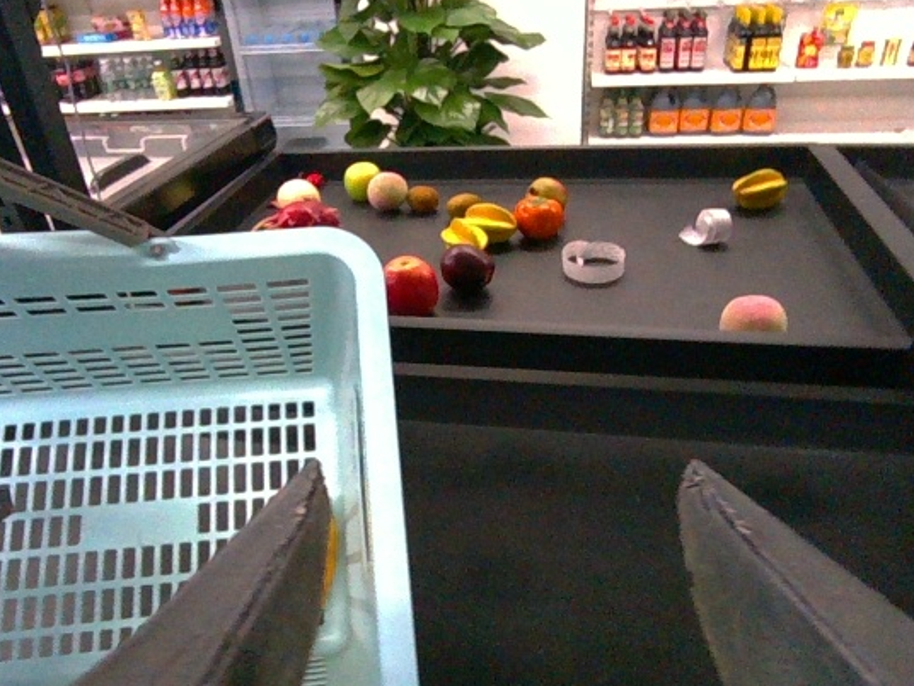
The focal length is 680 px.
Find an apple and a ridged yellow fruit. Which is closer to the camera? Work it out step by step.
Apple: pixel (410, 275), depth ≈ 103.2 cm
Ridged yellow fruit: pixel (759, 190), depth ≈ 123.6 cm
Depths: 103.2 < 123.6
Answer: apple
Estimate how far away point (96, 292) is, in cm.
41.2
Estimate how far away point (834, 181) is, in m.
1.189
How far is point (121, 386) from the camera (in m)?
0.533
